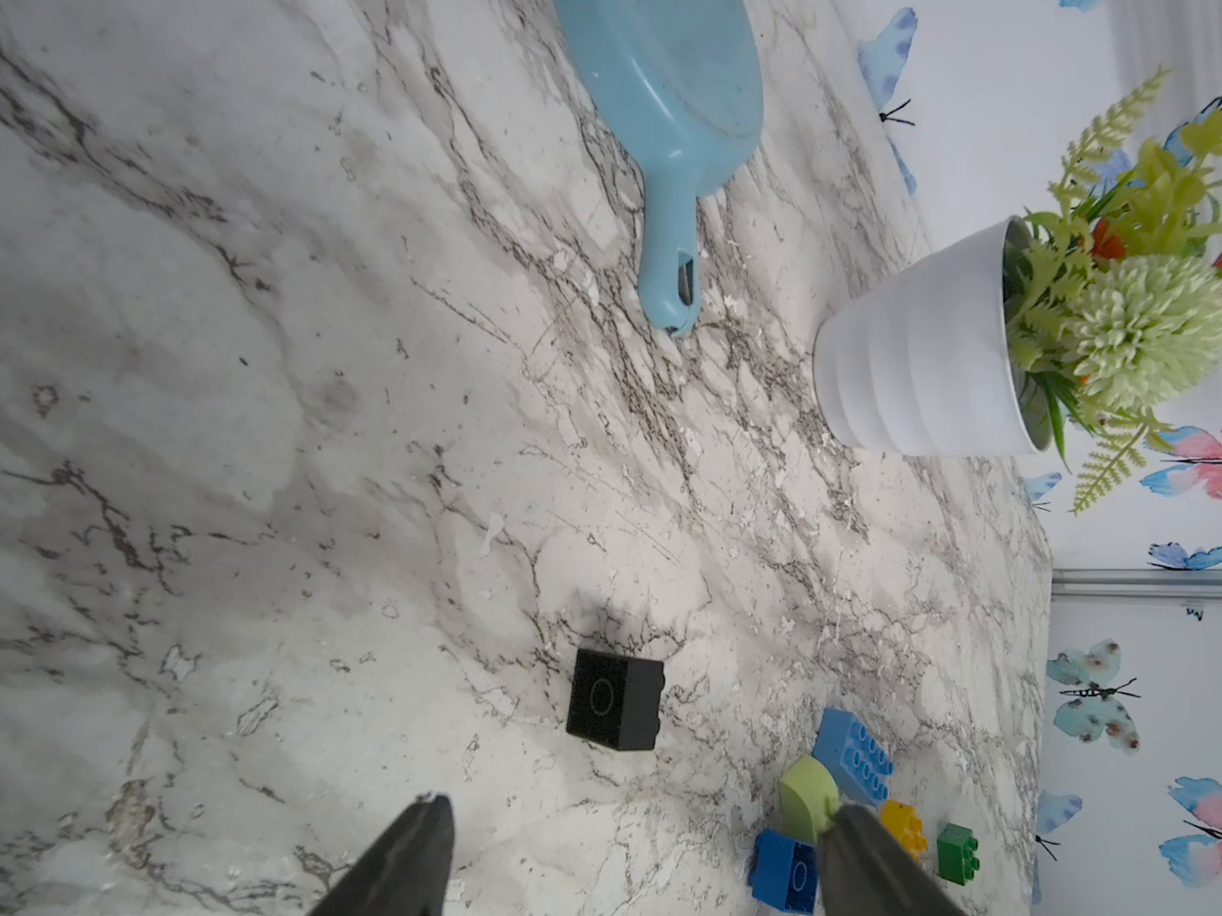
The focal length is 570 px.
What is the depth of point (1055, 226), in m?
0.253
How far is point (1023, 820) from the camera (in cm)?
67.7
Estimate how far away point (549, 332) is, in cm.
23.6
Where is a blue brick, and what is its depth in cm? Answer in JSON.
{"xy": [851, 753], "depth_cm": 34.5}
